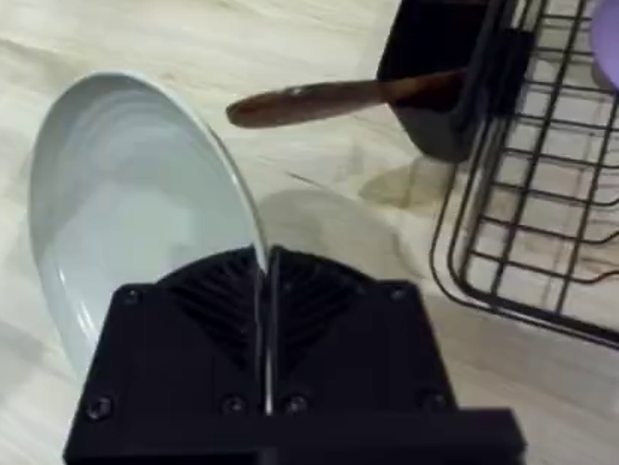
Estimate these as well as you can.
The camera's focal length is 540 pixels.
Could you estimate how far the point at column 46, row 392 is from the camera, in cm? 49.0 centimeters from the camera.
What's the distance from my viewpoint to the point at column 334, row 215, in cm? That's 45.4 centimeters.
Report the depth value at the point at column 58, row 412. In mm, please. That's 484 millimeters.
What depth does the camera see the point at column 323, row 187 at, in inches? Approximately 18.1 inches.
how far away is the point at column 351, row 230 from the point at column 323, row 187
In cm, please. About 4.5 centimeters, straight-line.
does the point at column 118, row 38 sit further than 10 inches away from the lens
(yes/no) yes
